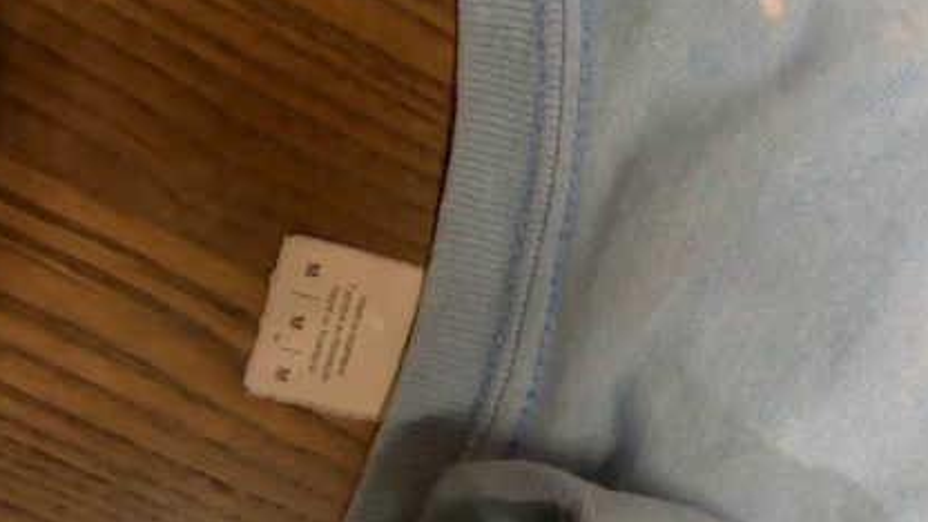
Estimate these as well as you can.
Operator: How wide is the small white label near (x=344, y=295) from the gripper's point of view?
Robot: The small white label near (x=344, y=295): about 2.2 centimeters.
